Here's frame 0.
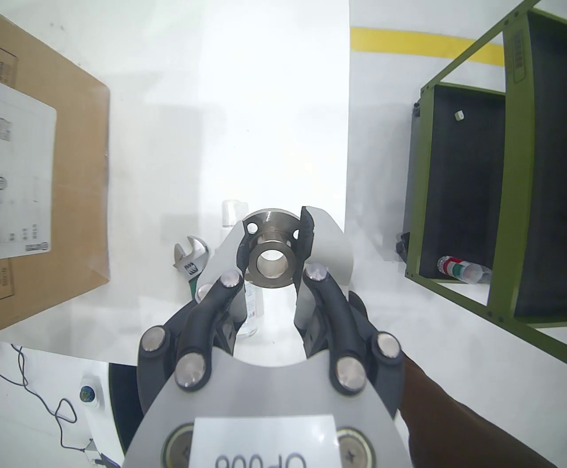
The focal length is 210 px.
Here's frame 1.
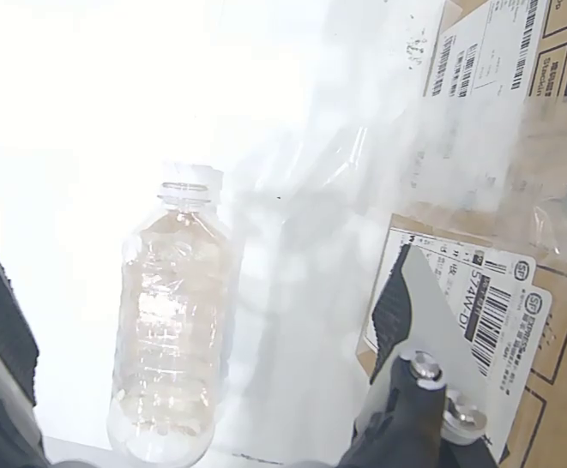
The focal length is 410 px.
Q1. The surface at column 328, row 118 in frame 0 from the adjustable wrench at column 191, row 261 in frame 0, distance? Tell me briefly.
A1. Looks like 0.218 m.

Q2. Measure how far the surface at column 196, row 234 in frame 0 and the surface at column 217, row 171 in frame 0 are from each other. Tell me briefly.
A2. Somewhere around 0.076 m.

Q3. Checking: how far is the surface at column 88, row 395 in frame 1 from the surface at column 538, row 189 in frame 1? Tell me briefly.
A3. It comes to 0.293 m.

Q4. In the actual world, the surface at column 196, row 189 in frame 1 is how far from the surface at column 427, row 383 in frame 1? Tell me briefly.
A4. They're about 0.168 m apart.

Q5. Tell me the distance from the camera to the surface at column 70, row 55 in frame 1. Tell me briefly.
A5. About 0.239 m from the camera.

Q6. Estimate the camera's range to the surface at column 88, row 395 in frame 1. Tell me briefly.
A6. I'd estimate 0.279 m.

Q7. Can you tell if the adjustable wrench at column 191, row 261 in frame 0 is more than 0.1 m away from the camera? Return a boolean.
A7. True

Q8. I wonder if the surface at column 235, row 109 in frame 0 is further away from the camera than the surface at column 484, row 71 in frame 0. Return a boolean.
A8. False

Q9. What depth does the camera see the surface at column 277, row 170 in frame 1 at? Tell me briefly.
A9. About 0.273 m.

